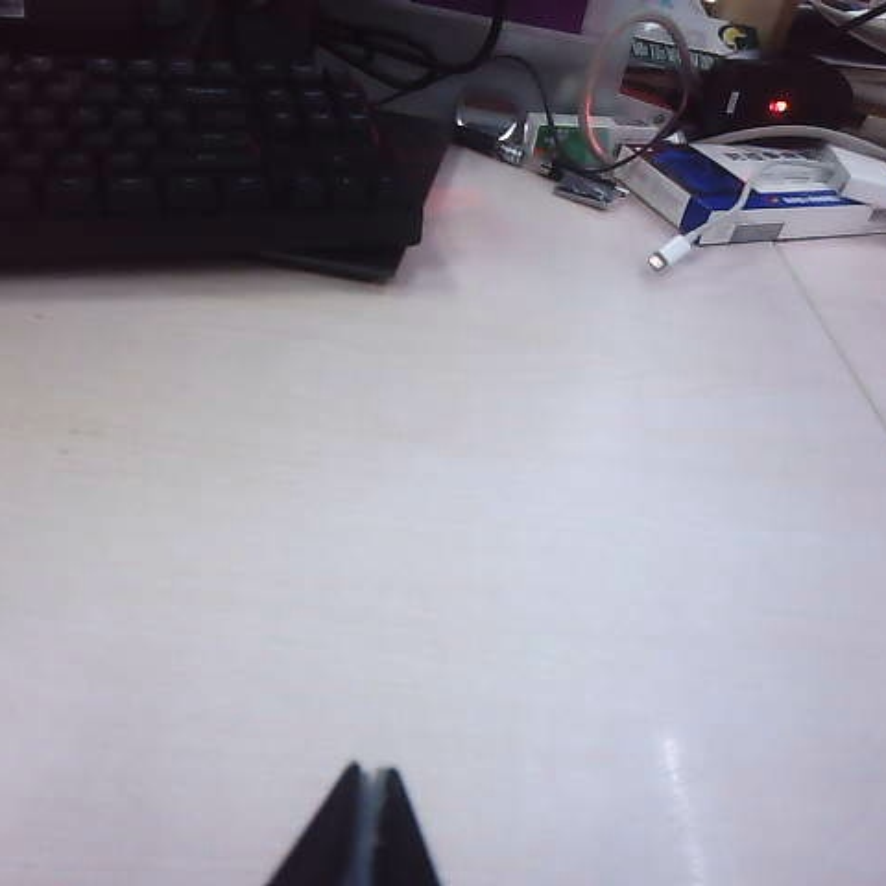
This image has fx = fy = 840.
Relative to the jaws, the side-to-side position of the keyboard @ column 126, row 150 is 14 cm left.
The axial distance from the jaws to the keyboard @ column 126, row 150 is 32 cm.
